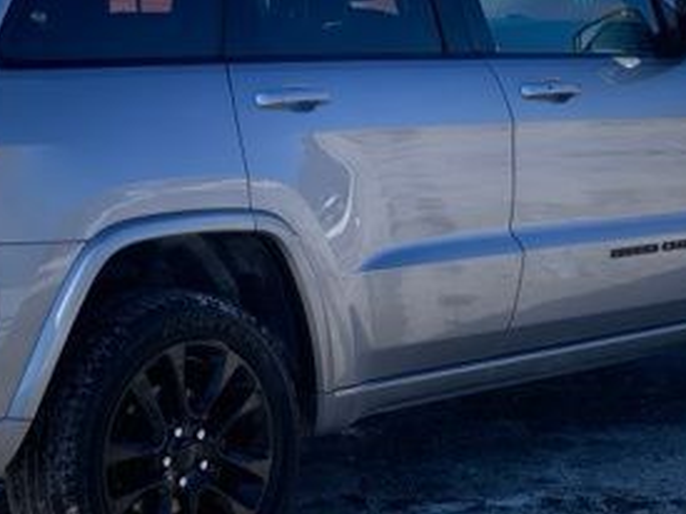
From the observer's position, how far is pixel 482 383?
6.22m

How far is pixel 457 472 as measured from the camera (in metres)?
6.67

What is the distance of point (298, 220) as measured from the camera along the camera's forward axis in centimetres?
552

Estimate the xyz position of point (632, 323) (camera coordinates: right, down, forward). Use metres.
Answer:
(0.89, 0.20, 6.65)

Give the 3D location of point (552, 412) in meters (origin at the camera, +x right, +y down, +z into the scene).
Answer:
(0.72, 0.54, 7.48)

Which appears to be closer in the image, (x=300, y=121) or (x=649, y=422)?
(x=300, y=121)

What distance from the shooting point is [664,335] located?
22.3 feet

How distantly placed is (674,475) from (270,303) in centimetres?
159

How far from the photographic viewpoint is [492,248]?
6048mm

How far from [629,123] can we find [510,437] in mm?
1214

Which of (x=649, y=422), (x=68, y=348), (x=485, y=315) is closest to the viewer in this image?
(x=68, y=348)

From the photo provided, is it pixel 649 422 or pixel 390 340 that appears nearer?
pixel 390 340

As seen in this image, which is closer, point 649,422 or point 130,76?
point 130,76

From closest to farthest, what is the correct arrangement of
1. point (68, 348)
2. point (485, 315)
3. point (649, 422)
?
point (68, 348) → point (485, 315) → point (649, 422)

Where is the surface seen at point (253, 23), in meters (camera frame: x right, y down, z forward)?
(-0.24, -0.61, 5.64)

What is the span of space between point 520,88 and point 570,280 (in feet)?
1.93

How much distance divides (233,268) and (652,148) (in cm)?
157

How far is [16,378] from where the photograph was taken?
4956 mm

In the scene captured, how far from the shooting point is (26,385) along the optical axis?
498 centimetres

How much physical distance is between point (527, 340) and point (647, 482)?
0.63m

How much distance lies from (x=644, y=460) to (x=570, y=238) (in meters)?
0.93

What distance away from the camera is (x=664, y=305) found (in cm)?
673

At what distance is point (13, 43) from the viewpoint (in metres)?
5.10
